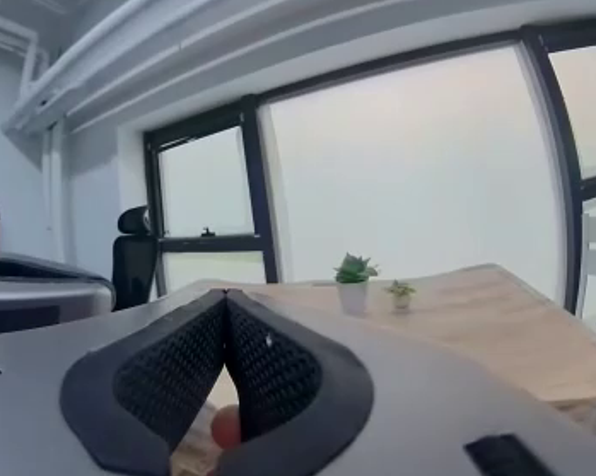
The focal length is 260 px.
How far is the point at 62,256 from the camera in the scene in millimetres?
1524

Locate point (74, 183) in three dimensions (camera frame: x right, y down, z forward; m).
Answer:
(-1.846, -0.365, 1.604)

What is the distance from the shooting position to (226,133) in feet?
4.912

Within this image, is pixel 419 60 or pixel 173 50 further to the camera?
pixel 419 60

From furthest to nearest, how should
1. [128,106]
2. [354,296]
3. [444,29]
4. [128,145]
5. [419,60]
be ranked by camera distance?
[128,145]
[128,106]
[419,60]
[444,29]
[354,296]

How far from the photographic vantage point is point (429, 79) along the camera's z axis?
1.197m

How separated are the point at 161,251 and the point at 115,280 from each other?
0.450m

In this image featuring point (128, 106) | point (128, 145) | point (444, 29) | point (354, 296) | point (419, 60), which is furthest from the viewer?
point (128, 145)

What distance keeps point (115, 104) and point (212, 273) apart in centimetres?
141.6

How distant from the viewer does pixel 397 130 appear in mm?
1303

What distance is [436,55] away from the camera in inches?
43.74

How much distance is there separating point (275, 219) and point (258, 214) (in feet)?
0.345

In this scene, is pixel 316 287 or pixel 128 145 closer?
pixel 316 287

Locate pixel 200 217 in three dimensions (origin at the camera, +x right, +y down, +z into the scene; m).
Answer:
(-0.655, -0.123, 1.680)

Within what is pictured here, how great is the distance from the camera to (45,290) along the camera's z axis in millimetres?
93

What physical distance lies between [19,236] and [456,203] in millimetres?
3001

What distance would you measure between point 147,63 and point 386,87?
1.373m

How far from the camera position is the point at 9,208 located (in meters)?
1.245

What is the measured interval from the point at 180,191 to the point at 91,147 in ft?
2.778

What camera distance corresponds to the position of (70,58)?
75.6cm

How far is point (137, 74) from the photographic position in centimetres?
113.7

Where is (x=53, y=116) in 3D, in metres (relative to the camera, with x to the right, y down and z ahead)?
(-1.800, -0.824, 1.214)
